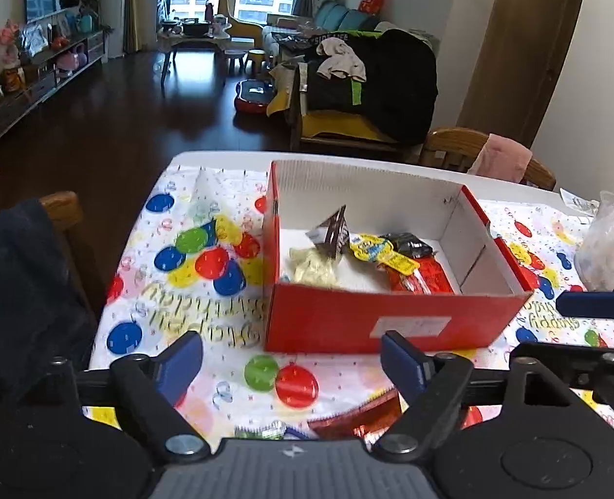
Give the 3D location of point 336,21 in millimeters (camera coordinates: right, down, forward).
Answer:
(319, -2279, 3138)

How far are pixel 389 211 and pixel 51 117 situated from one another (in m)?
2.955

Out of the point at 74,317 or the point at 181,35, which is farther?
the point at 181,35

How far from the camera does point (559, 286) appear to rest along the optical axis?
0.527m

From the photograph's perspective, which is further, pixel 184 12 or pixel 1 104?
pixel 184 12

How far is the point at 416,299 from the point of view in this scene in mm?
310

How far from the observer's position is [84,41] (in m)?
2.808

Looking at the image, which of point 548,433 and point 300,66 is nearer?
point 548,433

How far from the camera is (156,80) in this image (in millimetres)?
3066

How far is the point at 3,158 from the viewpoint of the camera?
1.747 metres

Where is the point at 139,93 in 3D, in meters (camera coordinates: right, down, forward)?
(-1.464, -1.389, 2.774)

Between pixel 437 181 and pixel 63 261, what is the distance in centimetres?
57.0

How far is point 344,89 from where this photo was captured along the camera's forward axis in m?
1.870

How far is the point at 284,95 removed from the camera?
205.4 centimetres

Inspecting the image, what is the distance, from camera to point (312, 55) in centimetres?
194.6

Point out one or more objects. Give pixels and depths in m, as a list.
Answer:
- table (199, 159): 0.618 m
- red cardboard box (373, 320): 0.330 m
- glossy balloon-print cloth (199, 261): 0.437 m

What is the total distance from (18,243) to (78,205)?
137 mm

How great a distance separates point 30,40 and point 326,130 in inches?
109.92
